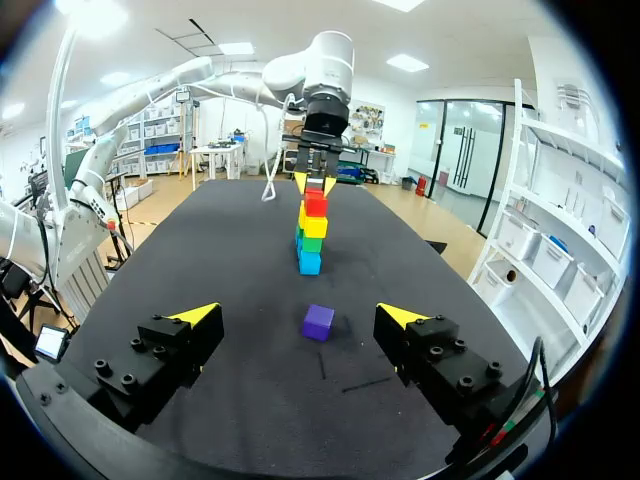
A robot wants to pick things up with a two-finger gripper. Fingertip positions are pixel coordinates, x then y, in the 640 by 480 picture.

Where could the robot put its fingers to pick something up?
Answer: [[296, 320], [338, 332]]

